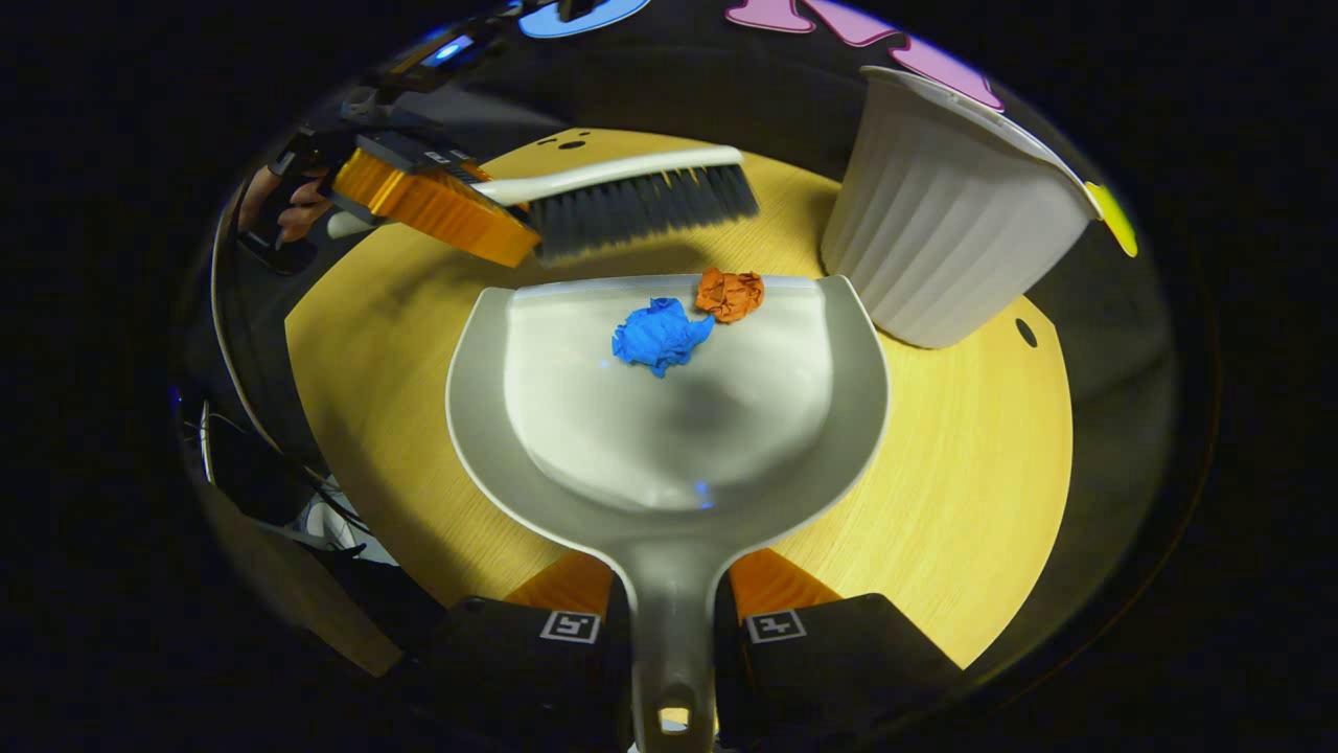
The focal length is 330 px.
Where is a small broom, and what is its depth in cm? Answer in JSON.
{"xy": [627, 194], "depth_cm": 15.1}
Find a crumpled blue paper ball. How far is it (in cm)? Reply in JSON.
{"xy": [659, 335], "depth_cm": 17.4}
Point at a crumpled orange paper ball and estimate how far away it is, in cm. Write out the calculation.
Location: (730, 294)
Endpoints: (697, 293), (763, 301)
Apparent size = √((763 - 697)² + (301 - 293)²) = 66 px
Physical size ≈ 3.7 cm
Distance = focal length × physical size / apparent size = 330 × 3.7 / 66 = 18.5 cm
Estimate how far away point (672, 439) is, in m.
0.167
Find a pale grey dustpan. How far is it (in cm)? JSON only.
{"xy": [669, 418], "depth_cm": 17.1}
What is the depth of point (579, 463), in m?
0.162
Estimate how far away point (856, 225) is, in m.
0.214
